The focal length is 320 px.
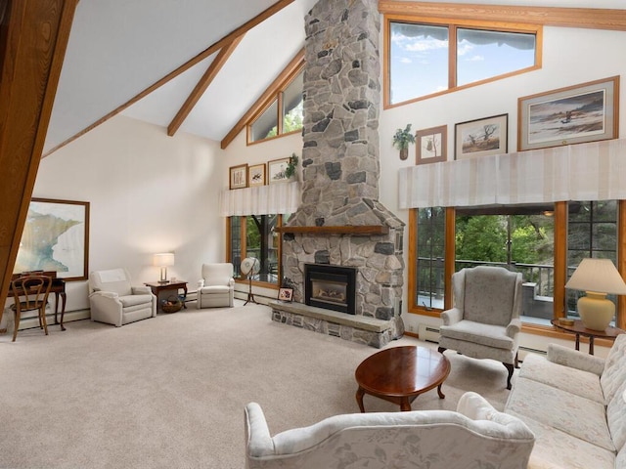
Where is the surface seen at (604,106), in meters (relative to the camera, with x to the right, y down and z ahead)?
(3.05, -1.33, 3.30)

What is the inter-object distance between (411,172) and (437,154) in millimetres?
416

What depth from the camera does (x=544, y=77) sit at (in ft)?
12.0

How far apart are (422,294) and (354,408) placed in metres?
2.37

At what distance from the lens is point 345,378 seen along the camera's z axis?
3234mm

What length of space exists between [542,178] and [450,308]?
6.36 ft

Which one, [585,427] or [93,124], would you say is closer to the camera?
[585,427]

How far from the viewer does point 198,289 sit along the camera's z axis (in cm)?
625

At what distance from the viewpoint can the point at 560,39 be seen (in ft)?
11.6

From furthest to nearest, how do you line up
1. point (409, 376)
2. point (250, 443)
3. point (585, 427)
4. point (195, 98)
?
point (195, 98) → point (409, 376) → point (585, 427) → point (250, 443)

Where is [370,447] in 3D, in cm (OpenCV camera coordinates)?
(19, 70, 104)

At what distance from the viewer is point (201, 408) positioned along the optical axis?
8.68 feet

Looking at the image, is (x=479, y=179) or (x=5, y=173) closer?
(x=5, y=173)

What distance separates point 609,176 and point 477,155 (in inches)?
51.8

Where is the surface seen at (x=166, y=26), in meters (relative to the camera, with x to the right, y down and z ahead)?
(-0.79, -1.12, 1.71)

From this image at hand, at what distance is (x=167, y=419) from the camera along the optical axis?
8.19 ft

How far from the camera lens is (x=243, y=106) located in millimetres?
6801

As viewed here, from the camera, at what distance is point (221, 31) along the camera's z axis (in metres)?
1.85

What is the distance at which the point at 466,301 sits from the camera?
3850 millimetres

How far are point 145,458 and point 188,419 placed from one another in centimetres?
44

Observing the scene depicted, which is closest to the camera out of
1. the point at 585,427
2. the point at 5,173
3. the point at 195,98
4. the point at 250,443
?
the point at 250,443

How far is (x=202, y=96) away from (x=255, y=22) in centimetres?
496

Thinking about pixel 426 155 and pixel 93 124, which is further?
pixel 426 155
